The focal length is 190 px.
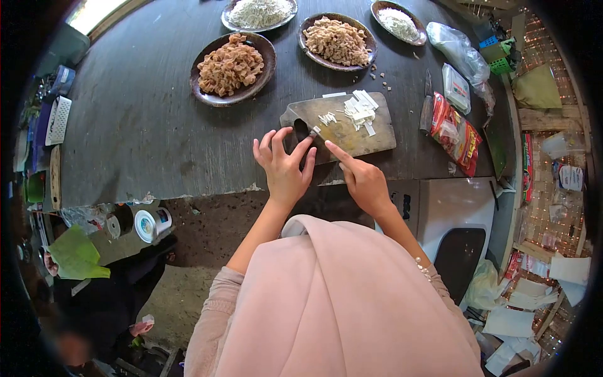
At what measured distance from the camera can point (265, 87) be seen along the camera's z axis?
1.145ft

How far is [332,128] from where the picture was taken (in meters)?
0.362

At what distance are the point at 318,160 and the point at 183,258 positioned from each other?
151.1cm

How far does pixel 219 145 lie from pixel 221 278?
0.865ft

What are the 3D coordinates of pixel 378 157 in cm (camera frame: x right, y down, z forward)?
(16.4, -8.4, 40.0)

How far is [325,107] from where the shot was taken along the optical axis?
35.5cm

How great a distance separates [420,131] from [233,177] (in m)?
0.457

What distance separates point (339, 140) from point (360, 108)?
8.7 cm

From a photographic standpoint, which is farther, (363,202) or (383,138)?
(383,138)

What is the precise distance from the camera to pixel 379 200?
32.2 centimetres

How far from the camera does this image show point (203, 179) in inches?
14.27

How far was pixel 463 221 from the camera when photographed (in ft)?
1.909

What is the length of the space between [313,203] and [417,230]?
39.2cm

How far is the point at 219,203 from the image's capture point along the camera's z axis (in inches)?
50.59

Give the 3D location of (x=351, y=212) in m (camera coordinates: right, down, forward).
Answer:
(0.145, 0.051, 0.581)

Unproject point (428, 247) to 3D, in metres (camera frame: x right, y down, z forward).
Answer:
(0.436, 0.180, 0.557)

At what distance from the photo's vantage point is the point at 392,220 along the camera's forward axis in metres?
0.315

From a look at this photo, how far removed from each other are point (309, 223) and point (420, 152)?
0.356 m

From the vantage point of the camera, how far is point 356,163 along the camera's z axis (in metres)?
0.329
